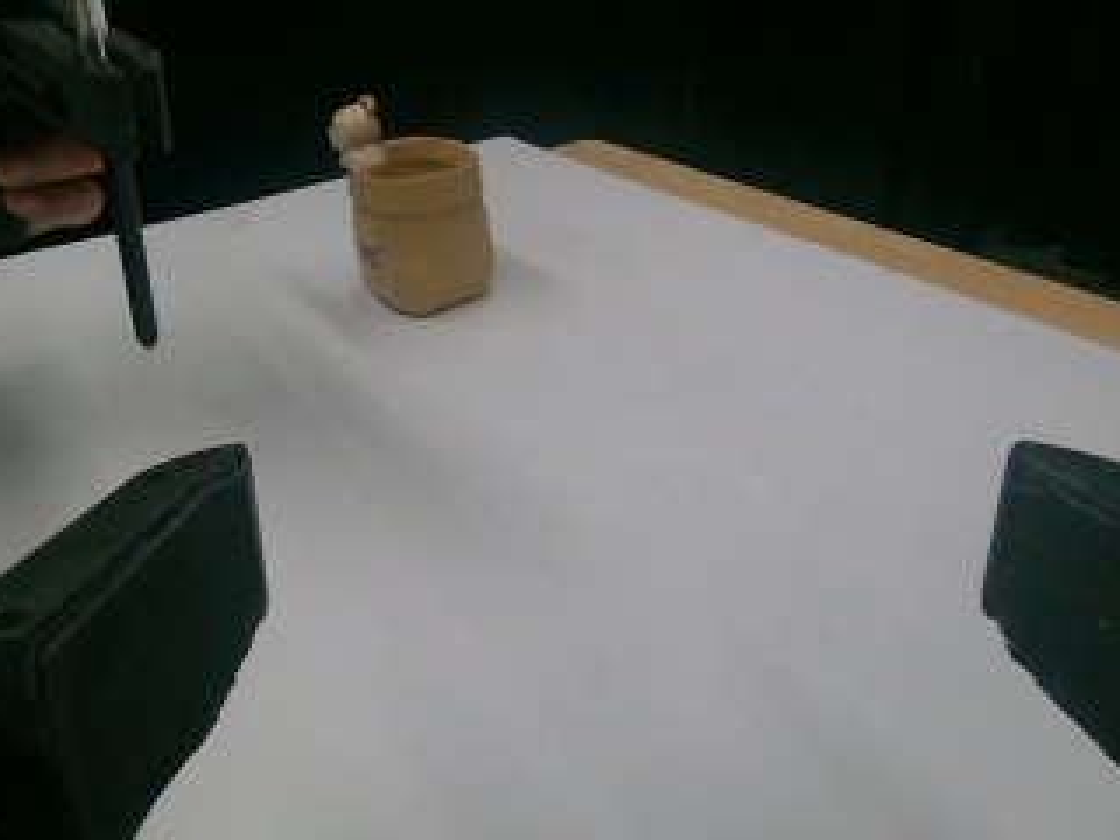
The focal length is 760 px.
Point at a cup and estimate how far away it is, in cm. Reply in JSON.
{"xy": [425, 229], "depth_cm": 39.7}
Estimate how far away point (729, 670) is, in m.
0.23
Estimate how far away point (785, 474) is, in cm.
30.5
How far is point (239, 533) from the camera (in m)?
0.09
